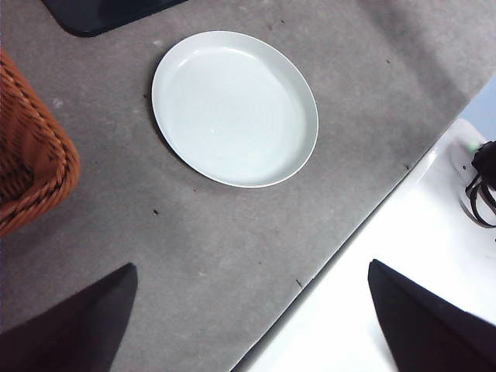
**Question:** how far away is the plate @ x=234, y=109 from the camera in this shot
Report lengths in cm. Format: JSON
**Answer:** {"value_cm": 39.4}

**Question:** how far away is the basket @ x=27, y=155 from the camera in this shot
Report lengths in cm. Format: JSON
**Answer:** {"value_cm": 28.6}

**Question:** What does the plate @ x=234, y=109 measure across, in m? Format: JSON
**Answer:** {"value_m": 0.189}

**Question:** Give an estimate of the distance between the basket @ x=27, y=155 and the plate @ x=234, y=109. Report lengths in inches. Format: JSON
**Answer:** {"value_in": 8.0}

